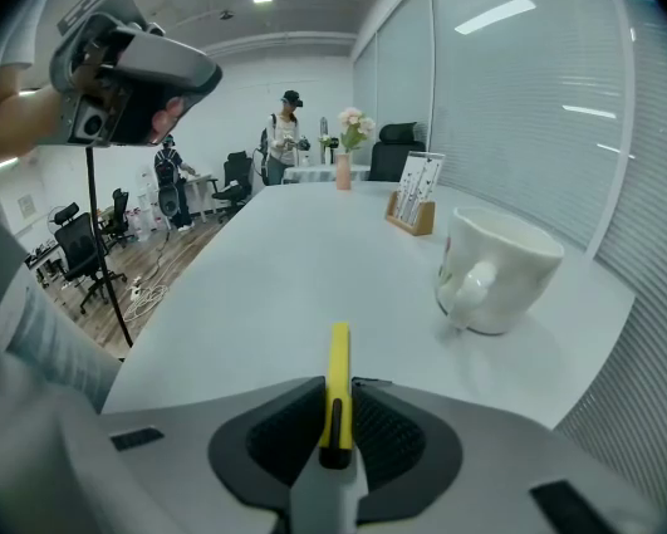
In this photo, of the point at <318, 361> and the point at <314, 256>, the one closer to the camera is the point at <318, 361>.
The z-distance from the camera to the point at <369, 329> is 0.154 m.
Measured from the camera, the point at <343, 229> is 0.355 m away.
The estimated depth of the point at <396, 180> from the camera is 1.324 m.
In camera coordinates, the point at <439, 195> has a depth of 0.709 m.
